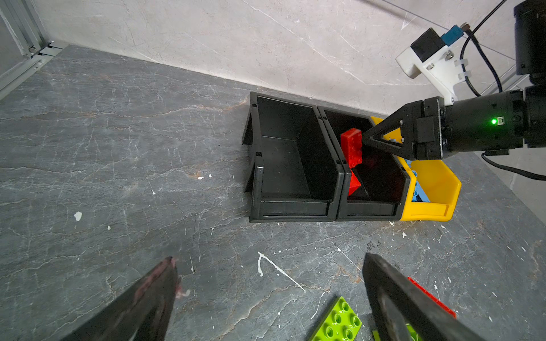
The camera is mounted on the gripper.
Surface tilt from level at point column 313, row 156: 89°
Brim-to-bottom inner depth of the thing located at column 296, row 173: 0.076 metres
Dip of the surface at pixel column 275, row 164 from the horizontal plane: 1°
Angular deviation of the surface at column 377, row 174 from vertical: 1°
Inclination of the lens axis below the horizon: 48°
